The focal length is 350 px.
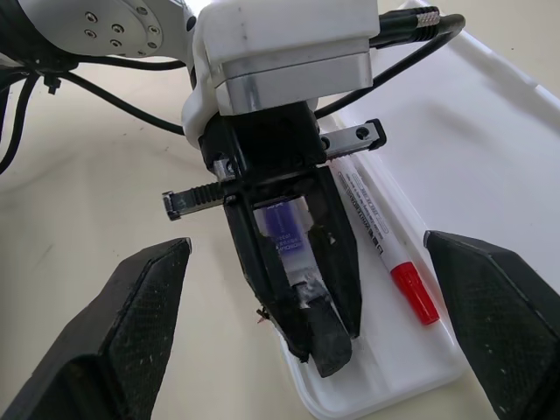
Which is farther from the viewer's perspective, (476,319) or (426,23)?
(426,23)

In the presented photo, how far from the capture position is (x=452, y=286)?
0.088m

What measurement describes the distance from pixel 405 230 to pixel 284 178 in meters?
0.093

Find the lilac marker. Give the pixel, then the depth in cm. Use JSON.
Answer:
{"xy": [285, 224], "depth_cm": 19.8}

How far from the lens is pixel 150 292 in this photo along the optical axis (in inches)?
2.86

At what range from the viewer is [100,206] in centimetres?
23.5

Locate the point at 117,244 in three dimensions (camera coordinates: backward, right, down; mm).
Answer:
(-216, -99, 22)

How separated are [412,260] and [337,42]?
13.4 cm

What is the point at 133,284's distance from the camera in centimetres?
6.9

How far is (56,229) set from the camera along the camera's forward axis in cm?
22.6

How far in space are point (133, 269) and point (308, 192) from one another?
0.088m

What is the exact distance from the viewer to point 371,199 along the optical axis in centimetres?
20.7

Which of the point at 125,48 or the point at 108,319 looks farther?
the point at 125,48

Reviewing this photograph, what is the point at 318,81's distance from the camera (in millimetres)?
94

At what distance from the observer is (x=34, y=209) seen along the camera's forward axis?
0.777ft

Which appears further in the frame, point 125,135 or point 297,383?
point 125,135

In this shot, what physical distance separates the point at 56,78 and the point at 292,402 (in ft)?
0.759

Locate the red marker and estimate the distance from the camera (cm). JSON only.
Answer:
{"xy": [385, 231], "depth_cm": 19.5}

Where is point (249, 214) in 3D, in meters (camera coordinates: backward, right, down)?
(-0.136, -0.010, 0.002)
